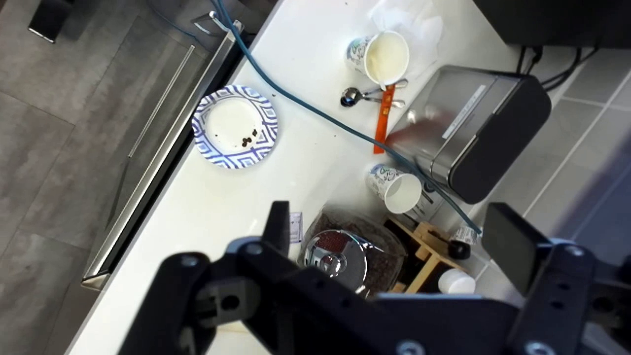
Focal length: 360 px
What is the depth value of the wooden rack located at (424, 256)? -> Estimated at 75.1 cm.
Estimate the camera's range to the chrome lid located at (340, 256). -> Its depth is about 69.1 cm.
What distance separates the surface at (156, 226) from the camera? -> It's about 69.4 cm away.
